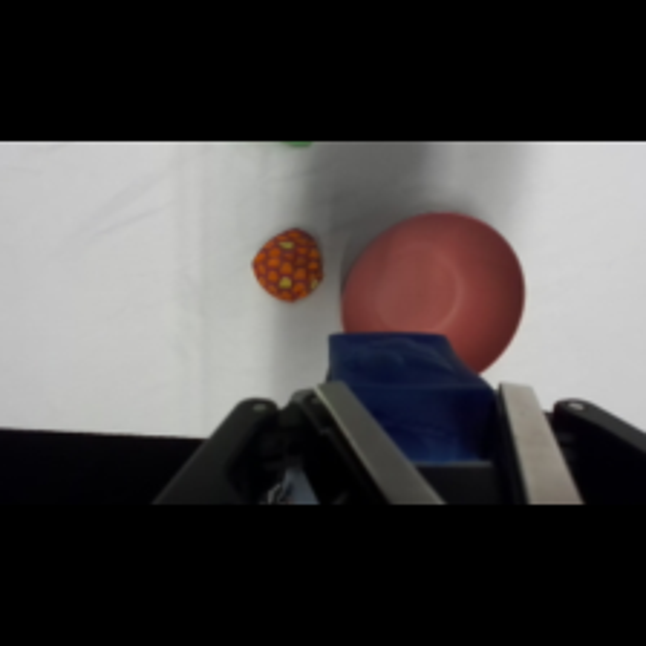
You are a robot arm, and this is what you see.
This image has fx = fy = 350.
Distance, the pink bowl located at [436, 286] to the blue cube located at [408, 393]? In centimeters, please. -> 29.5 centimeters.
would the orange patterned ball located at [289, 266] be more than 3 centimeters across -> Yes.
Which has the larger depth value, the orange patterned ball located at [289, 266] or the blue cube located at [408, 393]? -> The orange patterned ball.
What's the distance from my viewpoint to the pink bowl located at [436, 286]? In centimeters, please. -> 38.8 centimeters.
